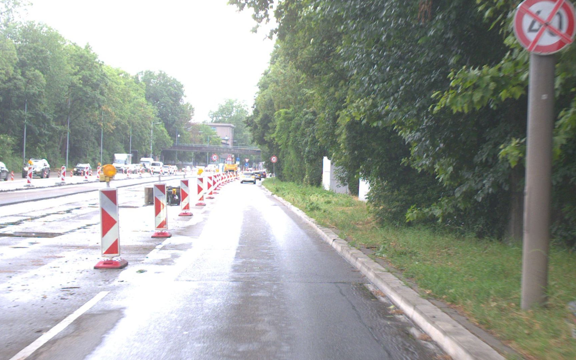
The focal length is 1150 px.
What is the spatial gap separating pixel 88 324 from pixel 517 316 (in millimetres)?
4157

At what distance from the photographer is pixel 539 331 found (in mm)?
9985

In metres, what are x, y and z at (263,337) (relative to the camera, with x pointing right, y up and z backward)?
(-0.24, -1.48, -10.90)

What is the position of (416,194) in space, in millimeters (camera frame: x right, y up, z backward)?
(2952, -329, -26495)

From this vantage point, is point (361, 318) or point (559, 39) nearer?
point (559, 39)

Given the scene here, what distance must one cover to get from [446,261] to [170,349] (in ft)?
27.6

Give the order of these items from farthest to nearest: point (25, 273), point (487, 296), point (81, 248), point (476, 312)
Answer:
1. point (81, 248)
2. point (25, 273)
3. point (487, 296)
4. point (476, 312)

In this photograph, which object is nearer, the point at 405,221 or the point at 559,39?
the point at 559,39

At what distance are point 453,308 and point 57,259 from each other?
8.97 meters

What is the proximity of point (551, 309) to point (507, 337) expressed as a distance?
4.63 feet

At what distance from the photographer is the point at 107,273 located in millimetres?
18008

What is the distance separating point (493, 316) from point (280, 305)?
130 inches

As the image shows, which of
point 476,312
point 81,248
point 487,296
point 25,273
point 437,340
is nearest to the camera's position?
point 437,340

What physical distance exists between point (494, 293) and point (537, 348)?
3.63m

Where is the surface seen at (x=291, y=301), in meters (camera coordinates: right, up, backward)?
(0.04, -1.45, -13.79)

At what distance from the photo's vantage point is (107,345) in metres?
10.4

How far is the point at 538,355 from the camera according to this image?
8871 millimetres

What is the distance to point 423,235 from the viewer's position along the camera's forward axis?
2208cm

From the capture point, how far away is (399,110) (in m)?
23.1

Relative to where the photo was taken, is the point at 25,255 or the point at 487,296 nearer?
the point at 487,296

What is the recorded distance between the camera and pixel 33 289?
1458 centimetres

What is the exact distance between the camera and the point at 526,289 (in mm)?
12965

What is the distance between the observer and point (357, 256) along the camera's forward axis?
20.3 m
